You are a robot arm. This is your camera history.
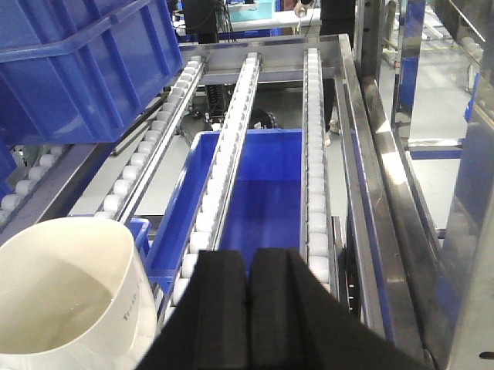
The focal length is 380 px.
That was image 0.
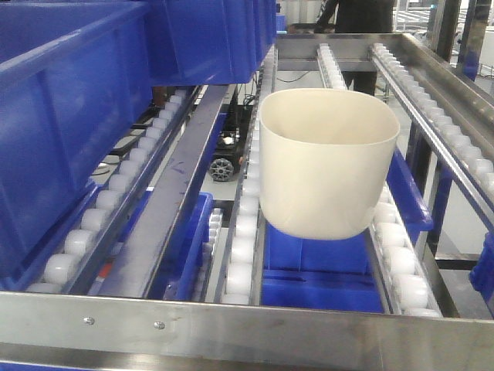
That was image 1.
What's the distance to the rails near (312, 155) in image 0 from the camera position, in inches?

Close to 24.3 in.

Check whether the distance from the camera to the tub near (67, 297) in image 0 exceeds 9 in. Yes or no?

yes

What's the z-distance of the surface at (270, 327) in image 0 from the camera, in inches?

3.4 in, roughly.

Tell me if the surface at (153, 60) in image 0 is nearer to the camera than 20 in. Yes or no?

no

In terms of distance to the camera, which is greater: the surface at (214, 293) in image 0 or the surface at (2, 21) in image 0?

The surface at (2, 21) in image 0, it's more distant.

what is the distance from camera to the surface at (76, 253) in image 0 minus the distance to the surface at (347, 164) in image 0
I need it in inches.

Estimated -6.6 in.

